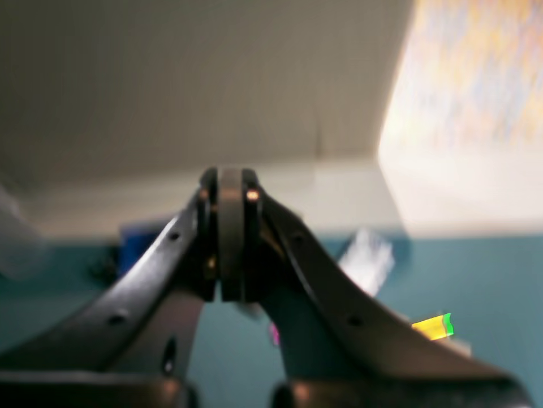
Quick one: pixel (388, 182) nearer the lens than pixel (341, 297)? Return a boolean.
false
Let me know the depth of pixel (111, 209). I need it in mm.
546mm
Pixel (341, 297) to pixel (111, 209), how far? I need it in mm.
573mm
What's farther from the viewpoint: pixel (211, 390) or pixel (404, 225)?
pixel (404, 225)
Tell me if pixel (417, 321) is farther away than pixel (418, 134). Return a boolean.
false
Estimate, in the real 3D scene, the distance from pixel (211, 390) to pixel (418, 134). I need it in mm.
529mm
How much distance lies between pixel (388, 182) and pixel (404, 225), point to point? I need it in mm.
83mm
